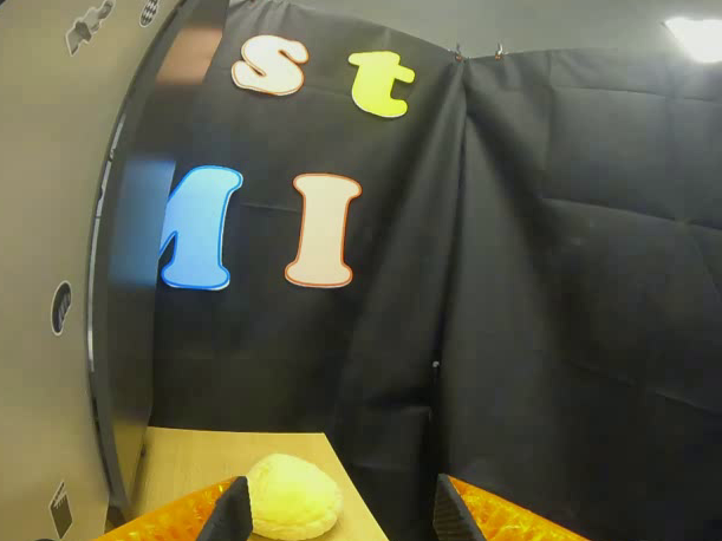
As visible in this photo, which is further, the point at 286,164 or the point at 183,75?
the point at 286,164

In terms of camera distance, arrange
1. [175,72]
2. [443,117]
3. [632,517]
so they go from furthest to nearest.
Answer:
[443,117] > [632,517] > [175,72]

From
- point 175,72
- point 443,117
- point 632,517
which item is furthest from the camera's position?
point 443,117

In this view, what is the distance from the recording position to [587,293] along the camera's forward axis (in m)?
0.717

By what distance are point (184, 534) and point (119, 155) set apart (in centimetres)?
32.8

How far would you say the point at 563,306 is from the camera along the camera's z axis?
75.0 cm

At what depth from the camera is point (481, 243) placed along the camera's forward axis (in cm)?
85.4

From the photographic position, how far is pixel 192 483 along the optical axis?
48.6 cm

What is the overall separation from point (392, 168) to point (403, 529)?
3.611ft

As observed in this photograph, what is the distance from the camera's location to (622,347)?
0.651 meters

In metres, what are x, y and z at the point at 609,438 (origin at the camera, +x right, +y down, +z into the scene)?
(0.557, 0.387, 0.620)

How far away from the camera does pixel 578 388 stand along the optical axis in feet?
2.277

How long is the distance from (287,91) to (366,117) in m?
0.213

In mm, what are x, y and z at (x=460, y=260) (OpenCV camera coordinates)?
(232, -31, 865)

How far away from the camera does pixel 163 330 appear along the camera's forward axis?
0.704 metres

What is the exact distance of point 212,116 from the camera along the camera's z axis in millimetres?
733

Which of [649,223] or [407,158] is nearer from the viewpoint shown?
[649,223]

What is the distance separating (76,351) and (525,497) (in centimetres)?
93.7

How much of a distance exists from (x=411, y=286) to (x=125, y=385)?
0.667 meters

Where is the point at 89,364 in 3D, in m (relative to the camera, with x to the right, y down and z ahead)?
(-0.255, 0.088, 0.276)

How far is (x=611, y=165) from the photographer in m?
0.718

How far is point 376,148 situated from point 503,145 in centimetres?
32.4
